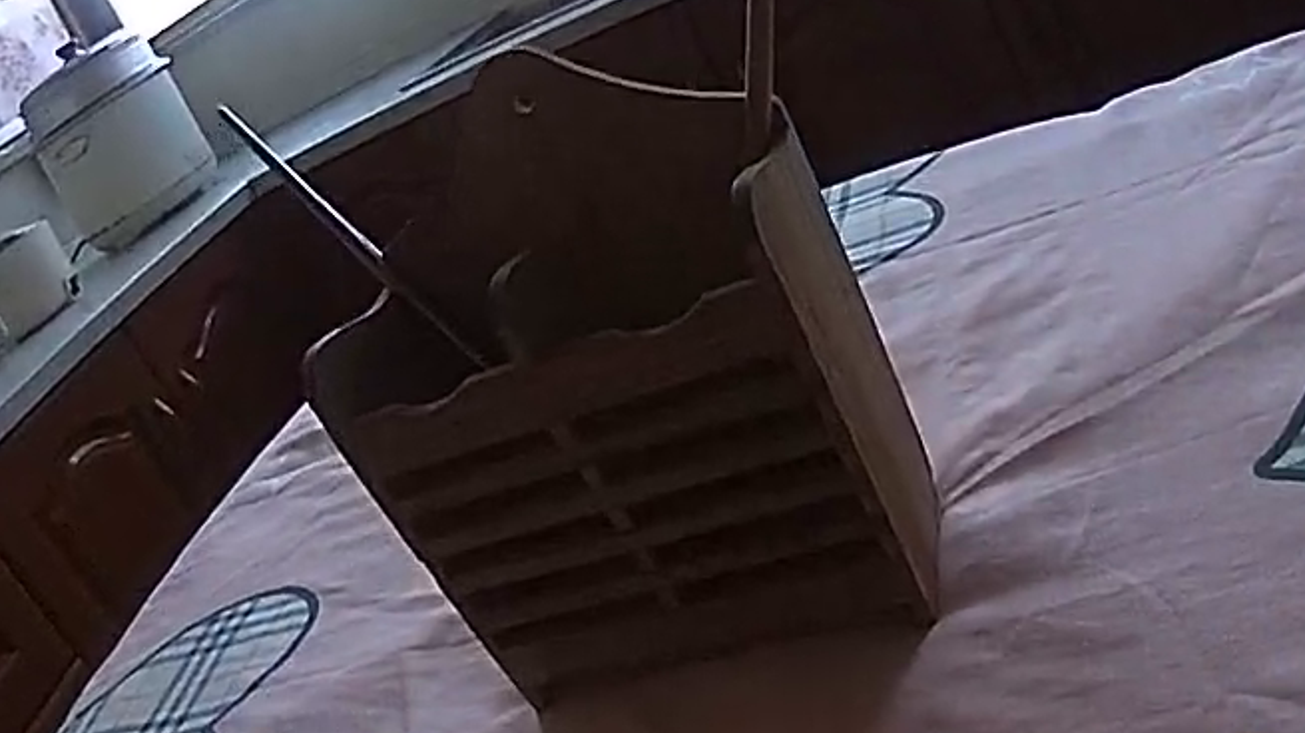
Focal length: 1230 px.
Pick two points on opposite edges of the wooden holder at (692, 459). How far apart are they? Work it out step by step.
Actual size ≈ 19.1 cm
Opposite edges: (477, 76), (710, 654)
Apparent size = √((710 − 477)² + (654 − 76)²) = 623 px
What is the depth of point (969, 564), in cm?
37.1
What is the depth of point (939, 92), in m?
1.49
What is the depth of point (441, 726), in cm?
40.3
